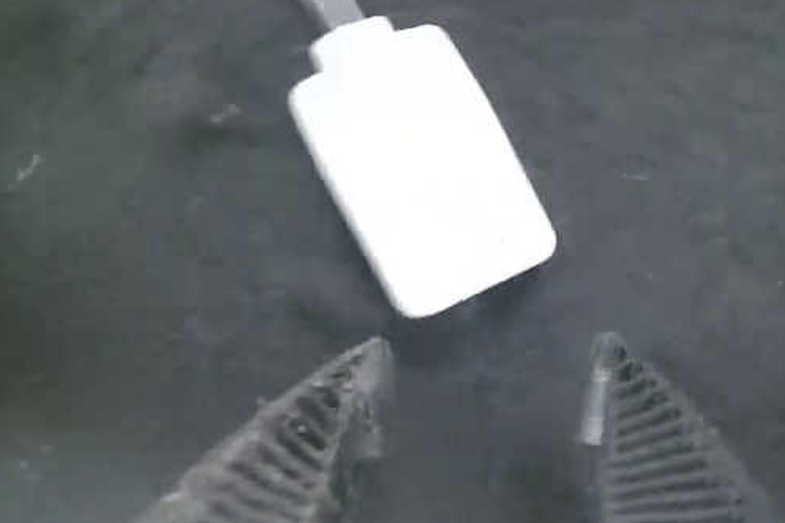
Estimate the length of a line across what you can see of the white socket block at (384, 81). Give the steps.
True span ≈ 3.5 cm
Edge pixels: (297, 125), (455, 46)
Span in pixels = √((455 - 297)² + (125 - 46)²) = 177 px
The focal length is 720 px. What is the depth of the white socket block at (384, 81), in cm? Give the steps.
Distance = focal length × true span / span in pixels = 720 × 3.5 / 177 = 14.2 cm
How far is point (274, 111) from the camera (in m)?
0.146
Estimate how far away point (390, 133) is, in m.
0.139
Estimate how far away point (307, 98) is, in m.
0.139
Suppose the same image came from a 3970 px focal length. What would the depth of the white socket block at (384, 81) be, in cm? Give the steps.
Distance = focal length × true span / span in pixels = 3970 × 3.5 / 177 = 78.5 cm
